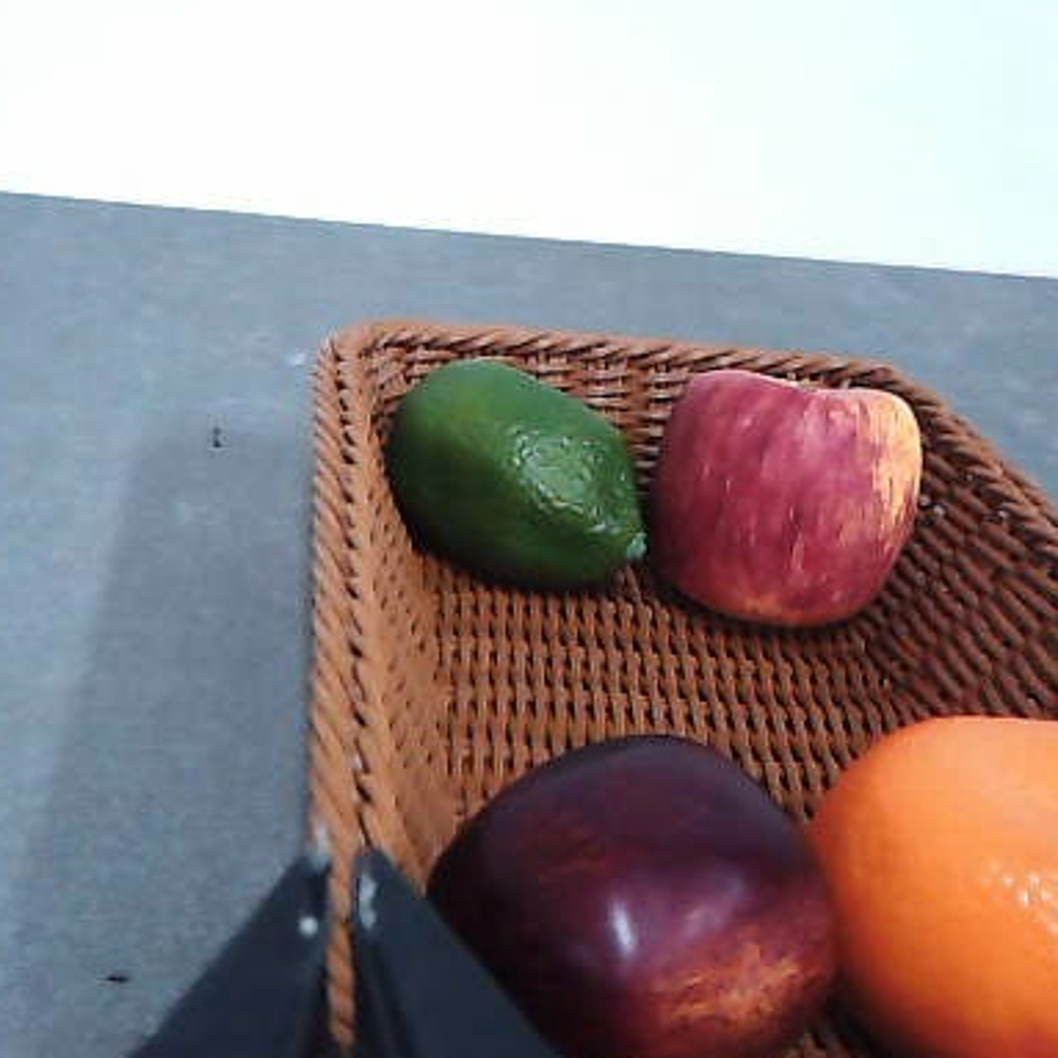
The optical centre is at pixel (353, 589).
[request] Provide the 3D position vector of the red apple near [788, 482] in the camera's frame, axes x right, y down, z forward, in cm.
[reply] (11.4, -2.8, 33.0)
